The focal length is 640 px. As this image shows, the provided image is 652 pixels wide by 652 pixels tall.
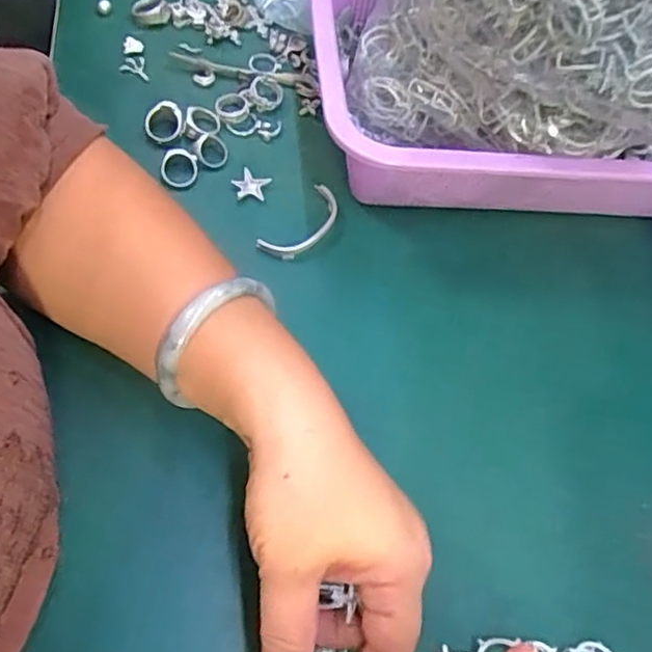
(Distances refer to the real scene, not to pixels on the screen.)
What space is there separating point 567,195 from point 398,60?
0.135 metres

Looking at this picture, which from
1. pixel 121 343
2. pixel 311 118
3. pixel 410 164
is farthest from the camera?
pixel 311 118

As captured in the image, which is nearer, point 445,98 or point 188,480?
point 188,480

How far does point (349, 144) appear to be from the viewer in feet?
1.127

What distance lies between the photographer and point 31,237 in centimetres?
29.2

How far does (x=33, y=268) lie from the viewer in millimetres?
299

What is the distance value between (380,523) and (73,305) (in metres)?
0.175

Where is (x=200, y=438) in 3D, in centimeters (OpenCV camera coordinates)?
(-6.4, 5.8, 32.7)

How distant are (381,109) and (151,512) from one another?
26.3 cm

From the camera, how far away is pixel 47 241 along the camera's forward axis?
0.291 meters

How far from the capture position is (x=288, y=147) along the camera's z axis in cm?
43.4

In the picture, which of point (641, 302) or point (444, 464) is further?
point (641, 302)

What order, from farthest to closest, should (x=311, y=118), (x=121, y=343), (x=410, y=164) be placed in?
(x=311, y=118)
(x=410, y=164)
(x=121, y=343)

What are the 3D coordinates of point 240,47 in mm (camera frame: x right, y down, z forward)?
(-64, -207, 471)

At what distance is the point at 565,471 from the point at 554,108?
0.637ft

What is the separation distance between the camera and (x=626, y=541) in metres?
0.353

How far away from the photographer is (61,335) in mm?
330

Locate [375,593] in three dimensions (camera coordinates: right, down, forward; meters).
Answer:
(0.018, 0.102, 0.249)

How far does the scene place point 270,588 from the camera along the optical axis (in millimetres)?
245

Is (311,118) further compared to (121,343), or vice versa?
(311,118)

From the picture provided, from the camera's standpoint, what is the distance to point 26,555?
25.0 cm

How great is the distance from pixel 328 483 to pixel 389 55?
266 mm

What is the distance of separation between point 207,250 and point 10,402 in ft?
0.367
